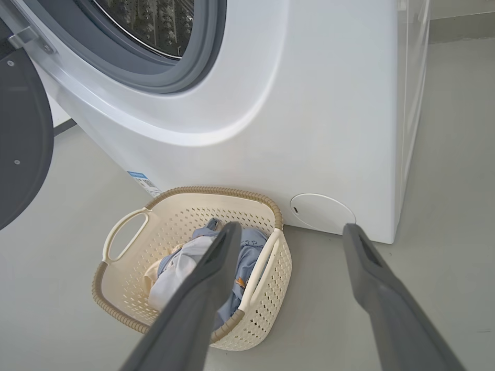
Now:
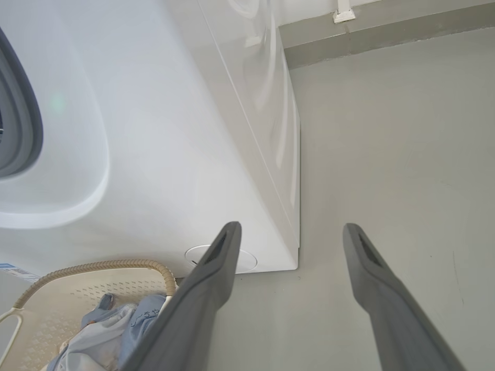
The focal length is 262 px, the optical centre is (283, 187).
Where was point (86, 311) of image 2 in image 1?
[195, 227]
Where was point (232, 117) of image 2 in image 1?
[399, 60]
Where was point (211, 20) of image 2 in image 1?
out of view
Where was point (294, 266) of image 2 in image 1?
[390, 241]
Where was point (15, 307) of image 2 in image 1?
[146, 208]
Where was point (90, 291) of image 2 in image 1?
[201, 212]
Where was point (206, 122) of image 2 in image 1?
[377, 58]
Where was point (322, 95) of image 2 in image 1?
[452, 77]
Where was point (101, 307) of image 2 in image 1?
[209, 227]
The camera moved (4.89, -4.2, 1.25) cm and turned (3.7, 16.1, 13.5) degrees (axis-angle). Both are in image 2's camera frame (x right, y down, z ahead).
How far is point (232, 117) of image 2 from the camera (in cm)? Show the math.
Same point in image 1: (399, 60)
Lens distortion: small
With the camera's turn undone = (399, 60) rotated by (-3.7, -16.1, -13.5) degrees = (290, 74)
Disparity in x = 290 - 232 = 58 px
Pixels from centre = 290 - 283 = 7 px
Depth = (focal length × move right - pixels from centre × move ahead) / disparity = (262 × 4.89 - 7 × 1.25) / 58 = (1281.18 - 8.75) / 58 = 1272.43 / 58 = 21.9 cm
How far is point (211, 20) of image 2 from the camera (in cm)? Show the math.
Same point in image 1: out of view, so can't triangulate
Estimated depth ≈ 18.7 cm
